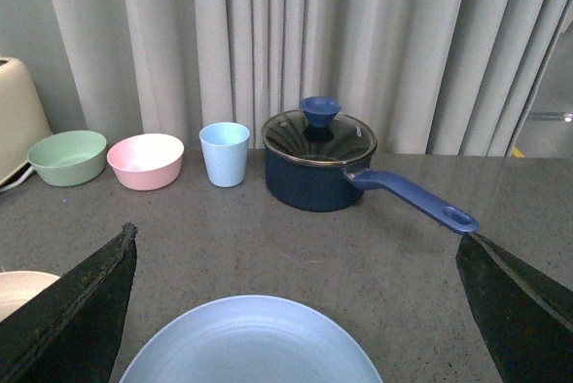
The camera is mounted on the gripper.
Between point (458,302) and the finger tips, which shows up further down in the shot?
Point (458,302)
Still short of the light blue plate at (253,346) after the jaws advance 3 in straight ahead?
Yes
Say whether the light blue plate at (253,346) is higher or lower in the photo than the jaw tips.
Lower
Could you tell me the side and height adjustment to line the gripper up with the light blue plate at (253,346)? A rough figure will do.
1 in to the left; 11 in down
